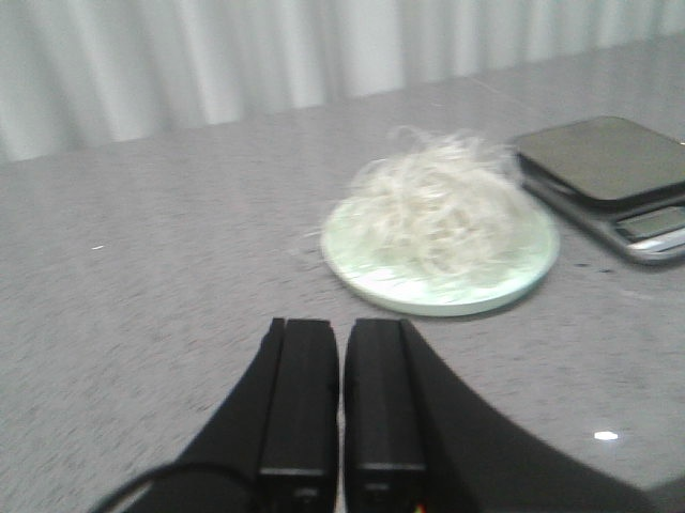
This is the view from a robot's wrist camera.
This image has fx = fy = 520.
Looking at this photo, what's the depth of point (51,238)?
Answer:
20.8 inches
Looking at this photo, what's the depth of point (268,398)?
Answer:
3.4 inches
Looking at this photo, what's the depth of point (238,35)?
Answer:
28.8 inches
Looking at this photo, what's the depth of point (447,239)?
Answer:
15.1 inches
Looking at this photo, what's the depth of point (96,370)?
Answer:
14.4 inches
